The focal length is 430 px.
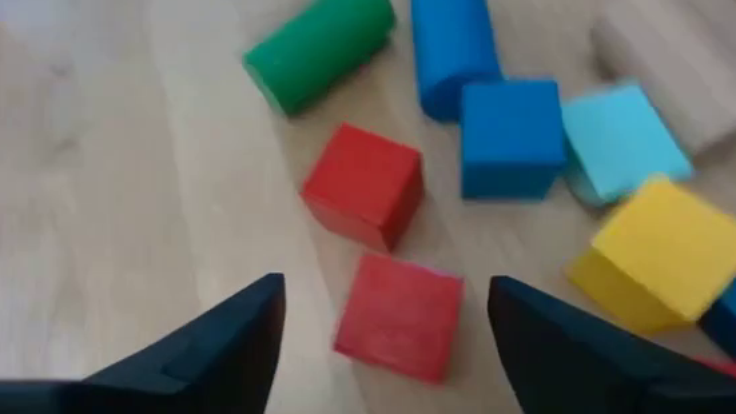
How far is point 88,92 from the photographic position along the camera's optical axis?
21.3cm

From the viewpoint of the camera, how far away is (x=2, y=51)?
237mm

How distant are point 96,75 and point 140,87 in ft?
0.099

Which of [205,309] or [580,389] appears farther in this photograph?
[205,309]

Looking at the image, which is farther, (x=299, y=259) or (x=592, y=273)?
(x=299, y=259)

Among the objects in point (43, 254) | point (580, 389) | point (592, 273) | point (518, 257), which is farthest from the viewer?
point (43, 254)

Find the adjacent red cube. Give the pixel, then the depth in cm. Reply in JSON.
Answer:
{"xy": [365, 186], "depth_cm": 13.5}

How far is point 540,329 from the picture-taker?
0.280 feet

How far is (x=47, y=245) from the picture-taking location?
0.588ft

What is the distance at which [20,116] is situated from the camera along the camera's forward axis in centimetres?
21.4

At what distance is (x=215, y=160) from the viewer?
0.184 metres

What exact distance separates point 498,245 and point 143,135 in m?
0.162

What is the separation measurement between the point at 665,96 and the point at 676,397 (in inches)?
4.71

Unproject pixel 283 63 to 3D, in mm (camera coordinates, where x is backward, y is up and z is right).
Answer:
(-166, 55, -32)

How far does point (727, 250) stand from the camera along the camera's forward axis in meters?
0.111

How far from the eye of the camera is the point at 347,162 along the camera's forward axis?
0.459 ft

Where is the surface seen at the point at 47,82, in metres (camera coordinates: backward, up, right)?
(-0.221, 0.065, -0.168)

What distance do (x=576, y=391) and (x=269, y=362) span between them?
0.193 feet
